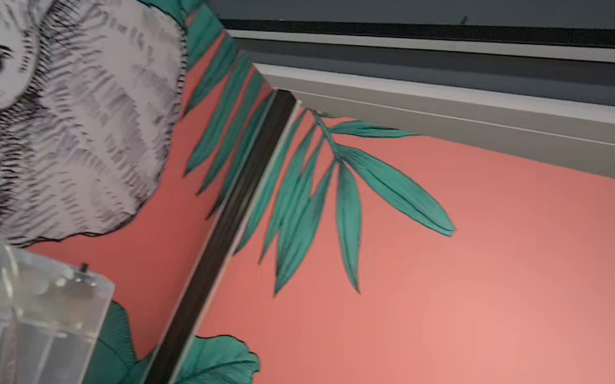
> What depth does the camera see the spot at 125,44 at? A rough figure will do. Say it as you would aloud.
fifty-one centimetres
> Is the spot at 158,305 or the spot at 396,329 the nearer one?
the spot at 396,329
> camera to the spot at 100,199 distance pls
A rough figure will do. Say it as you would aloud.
fifty-three centimetres
